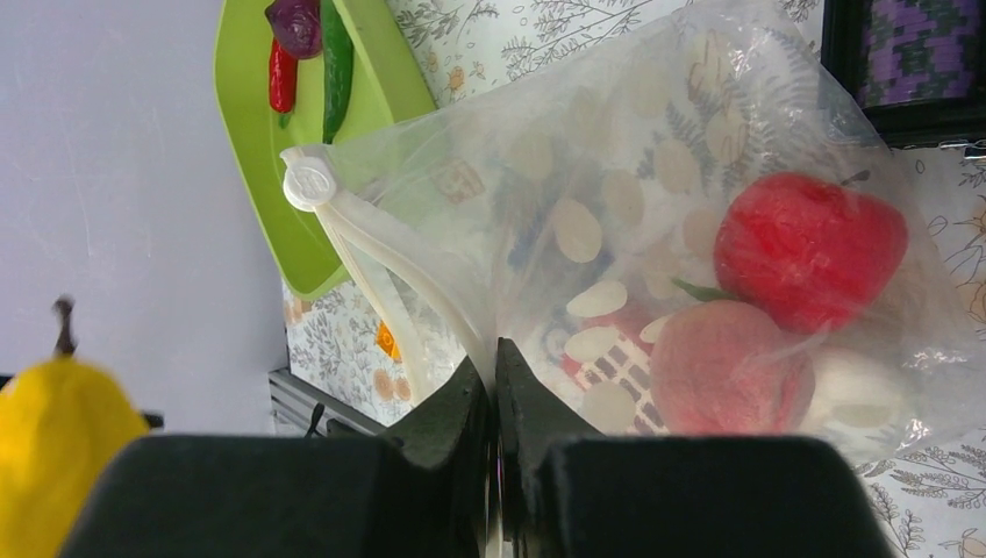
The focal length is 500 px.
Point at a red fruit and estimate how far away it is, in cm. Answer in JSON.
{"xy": [813, 237], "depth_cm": 23.4}
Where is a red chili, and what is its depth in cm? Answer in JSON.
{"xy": [281, 61], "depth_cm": 59.8}
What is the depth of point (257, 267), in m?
0.819
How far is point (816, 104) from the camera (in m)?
0.262
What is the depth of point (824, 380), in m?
0.254
